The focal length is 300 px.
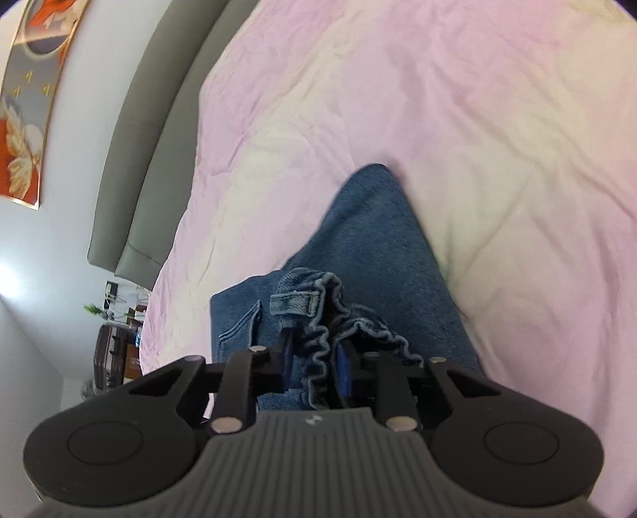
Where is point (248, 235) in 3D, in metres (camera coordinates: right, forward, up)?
(-0.111, 0.476, 0.052)

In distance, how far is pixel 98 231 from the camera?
129.0 centimetres

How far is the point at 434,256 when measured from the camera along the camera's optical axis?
192 millimetres

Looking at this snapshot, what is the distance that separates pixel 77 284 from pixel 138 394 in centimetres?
233.4

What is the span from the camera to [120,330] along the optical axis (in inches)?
82.32

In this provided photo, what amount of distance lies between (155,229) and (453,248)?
1365mm

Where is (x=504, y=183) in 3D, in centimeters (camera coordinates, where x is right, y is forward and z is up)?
(12.3, 16.3, 5.5)

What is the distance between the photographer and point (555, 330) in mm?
114

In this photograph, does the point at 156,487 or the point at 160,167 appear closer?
the point at 156,487

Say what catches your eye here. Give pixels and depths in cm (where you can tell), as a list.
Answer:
- jeans (382,247): 20.8 cm
- bed (478,120): 18.6 cm
- grey headboard (159,120): 95.1 cm
- waistband (319,351)

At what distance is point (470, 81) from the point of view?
194 mm

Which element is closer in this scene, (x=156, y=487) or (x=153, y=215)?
(x=156, y=487)

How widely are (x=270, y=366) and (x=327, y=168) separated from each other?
281 millimetres

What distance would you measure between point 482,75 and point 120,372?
258.7 cm

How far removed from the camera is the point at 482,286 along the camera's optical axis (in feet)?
0.516

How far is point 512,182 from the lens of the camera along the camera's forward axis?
15.8 centimetres

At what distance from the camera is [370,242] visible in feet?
0.694
